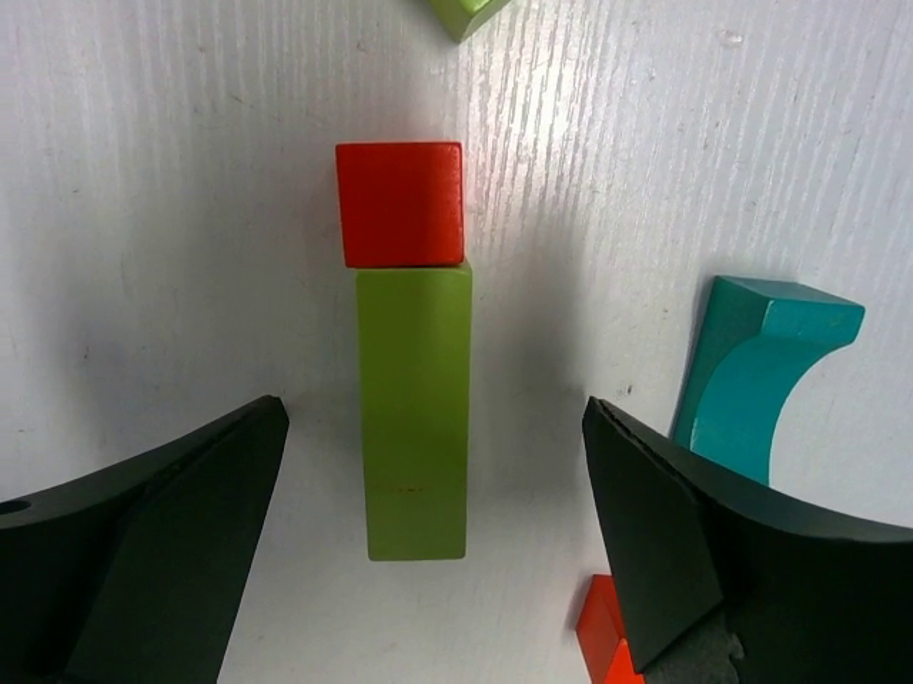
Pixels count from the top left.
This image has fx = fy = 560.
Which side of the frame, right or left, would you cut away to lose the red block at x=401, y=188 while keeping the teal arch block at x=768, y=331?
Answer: Left
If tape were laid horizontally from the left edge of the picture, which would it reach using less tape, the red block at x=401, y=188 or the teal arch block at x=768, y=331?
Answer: The red block
